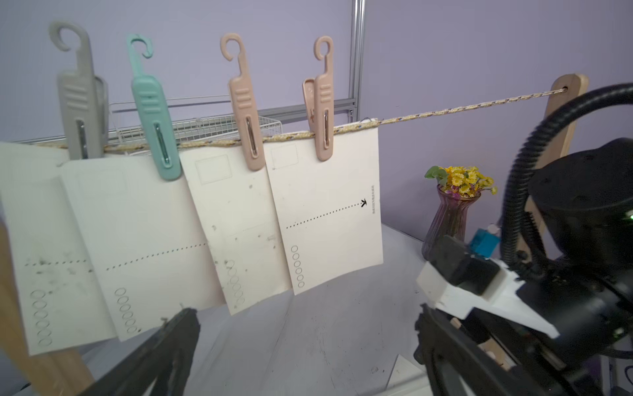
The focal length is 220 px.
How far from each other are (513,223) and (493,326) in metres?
0.089

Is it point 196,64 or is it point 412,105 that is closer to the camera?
point 196,64

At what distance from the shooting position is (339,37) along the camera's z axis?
70.0 cm

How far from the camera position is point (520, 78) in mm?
505

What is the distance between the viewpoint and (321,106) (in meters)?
0.160

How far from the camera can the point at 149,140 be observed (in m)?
0.127

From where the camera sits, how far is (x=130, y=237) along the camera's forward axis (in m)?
0.150

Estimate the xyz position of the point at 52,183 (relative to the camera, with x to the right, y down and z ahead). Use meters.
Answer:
(-0.146, -0.006, 0.124)

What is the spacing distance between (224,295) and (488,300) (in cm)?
21.2

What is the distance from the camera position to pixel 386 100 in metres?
0.751

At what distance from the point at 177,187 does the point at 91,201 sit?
0.146 feet

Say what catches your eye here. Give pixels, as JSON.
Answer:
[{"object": "string", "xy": [462, 109]}]

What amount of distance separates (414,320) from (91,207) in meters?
0.581

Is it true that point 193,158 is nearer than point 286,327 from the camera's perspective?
Yes

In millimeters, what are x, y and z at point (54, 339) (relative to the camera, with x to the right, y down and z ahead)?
(-180, 95, 155)

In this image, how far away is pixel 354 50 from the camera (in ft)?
2.455

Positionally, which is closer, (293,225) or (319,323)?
(293,225)

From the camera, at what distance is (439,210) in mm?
612
